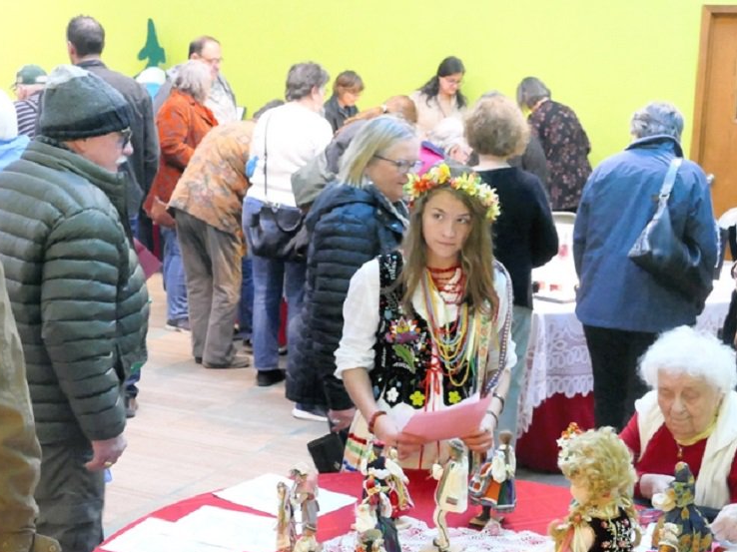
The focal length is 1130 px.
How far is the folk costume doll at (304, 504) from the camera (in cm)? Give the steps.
Opposite edges: (303, 468), (307, 533)
Physical size ~ 13.5 cm
Size in the image = sqrt((307 - 303)**2 + (533 - 468)**2) = 65 px
Depth = focal length * physical size / size in the image = 1130 * 13.5 / 65 = 234.7 cm
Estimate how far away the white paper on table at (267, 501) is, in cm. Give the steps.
Opposite edges: (215, 492), (355, 501)
Physical size ~ 34.1 cm
Size in the image = sqrt((355 - 215)**2 + (501 - 492)**2) = 140 px
Depth = focal length * physical size / size in the image = 1130 * 34.1 / 140 = 275.2 cm
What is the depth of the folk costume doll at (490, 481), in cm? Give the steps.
Opposite edges: (500, 433), (499, 528)
Physical size ~ 21.8 cm
Size in the image = sqrt((500 - 499)**2 + (528 - 433)**2) = 95 px
Depth = focal length * physical size / size in the image = 1130 * 21.8 / 95 = 259.3 cm
